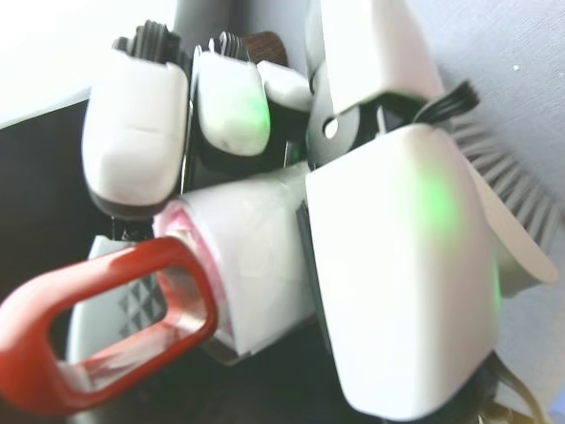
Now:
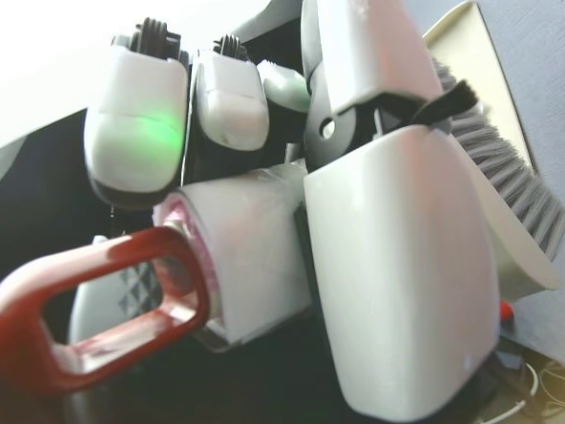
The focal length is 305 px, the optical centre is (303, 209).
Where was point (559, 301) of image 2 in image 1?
[510, 354]
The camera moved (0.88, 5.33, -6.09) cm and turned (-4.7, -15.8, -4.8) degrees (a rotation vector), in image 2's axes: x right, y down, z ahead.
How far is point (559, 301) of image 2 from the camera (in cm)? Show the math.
In image 1: (510, 354)
Lens distortion: too large to triangulate
Depth ~ 31.4 cm
